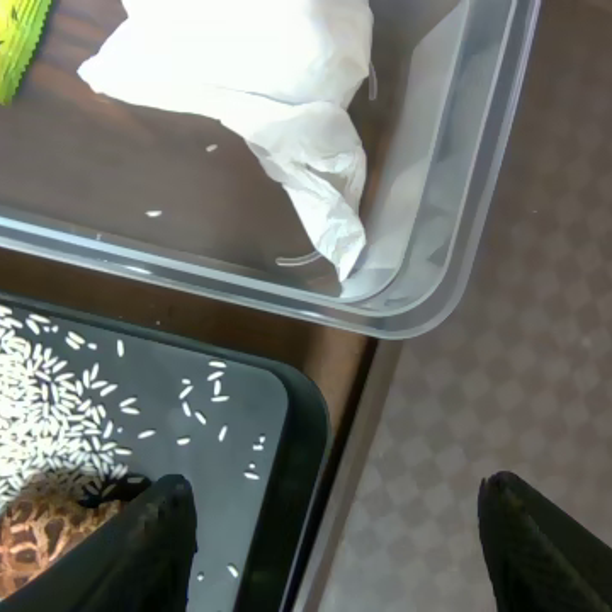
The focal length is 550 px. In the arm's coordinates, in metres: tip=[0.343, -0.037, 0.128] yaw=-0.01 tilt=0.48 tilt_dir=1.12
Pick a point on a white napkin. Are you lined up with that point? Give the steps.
White napkin: pixel (257, 62)
Spot straight below the gripper: (264, 380)
Offset right in the picture ≈ -0.005 m
Offset up in the picture ≈ 0.122 m
Picture right, in the arm's axes = (cos(yaw), sin(yaw)) = (cos(-0.01), sin(-0.01)) = (1.000, -0.010)
Picture up, in the arm's axes = (-sin(yaw), cos(yaw)) = (0.010, 1.000)
Move = offset right × picture right + offset up × picture up = -0.005 × (1.000, -0.010) + 0.122 × (0.010, 1.000) = (-0.004, 0.122) m
New position = tip + move = (0.343, -0.037) + (-0.004, 0.122) = (0.339, 0.085) m
Distance to move = √((-0.004)² + 0.122²) = 0.122 m
Lined up (within 0.02 m)? 0.122 ≥ 0.02, so no
